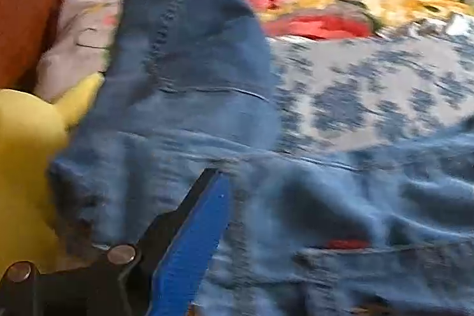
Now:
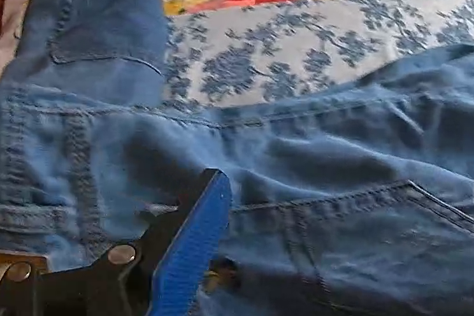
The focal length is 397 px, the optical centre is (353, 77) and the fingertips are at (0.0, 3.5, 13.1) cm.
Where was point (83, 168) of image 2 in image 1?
[236, 214]
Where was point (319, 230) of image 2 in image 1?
[458, 269]
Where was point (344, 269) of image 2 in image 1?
out of view
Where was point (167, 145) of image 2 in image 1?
[321, 191]
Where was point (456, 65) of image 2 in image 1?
out of view
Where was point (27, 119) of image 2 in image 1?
[177, 166]
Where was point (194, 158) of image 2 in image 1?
[347, 204]
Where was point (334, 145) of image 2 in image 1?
[461, 188]
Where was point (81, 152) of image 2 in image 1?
[233, 199]
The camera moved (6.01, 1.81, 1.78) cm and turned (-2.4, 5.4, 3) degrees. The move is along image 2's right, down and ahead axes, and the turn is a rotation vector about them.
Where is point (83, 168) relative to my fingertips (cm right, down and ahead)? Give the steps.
In image 1: (236, 214)
Lens distortion: too large to triangulate
Depth by eye ~ 15.8 cm
Right of the camera ~ -13.3 cm
Down from the camera ~ 4.5 cm
Offset = (right, down, depth) - fingertips = (-13.3, 4.5, 15.8) - (0.0, 3.5, 13.1) = (-13.3, 1.0, 2.7) cm
Between the fingers? no
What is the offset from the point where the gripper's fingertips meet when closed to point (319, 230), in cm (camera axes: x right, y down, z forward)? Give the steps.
In image 1: (458, 269)
Lens distortion: too large to triangulate
Depth by eye ~ 18.3 cm
Right of the camera ~ -1.6 cm
Down from the camera ~ 7.5 cm
Offset = (right, down, depth) - fingertips = (-1.6, 7.5, 18.3) - (0.0, 3.5, 13.1) = (-1.6, 4.0, 5.2) cm
Between the fingers? no
